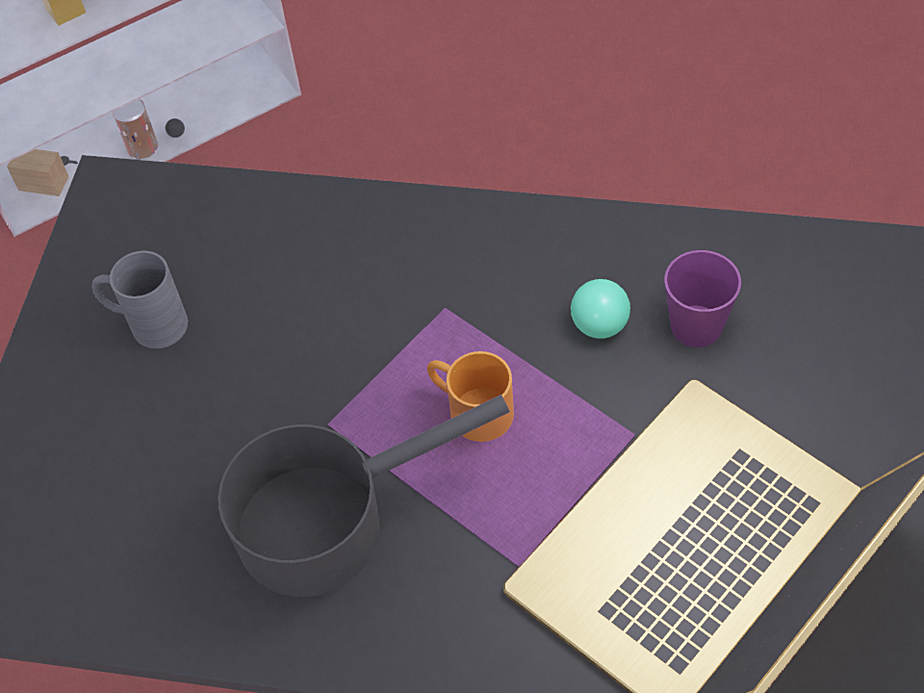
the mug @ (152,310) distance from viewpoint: 1.73 meters
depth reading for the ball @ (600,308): 1.71 meters
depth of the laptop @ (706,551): 1.59 meters
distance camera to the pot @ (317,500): 1.66 meters
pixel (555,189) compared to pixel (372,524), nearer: pixel (372,524)
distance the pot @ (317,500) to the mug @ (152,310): 0.31 meters
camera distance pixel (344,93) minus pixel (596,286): 1.30 meters
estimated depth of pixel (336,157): 2.93 meters
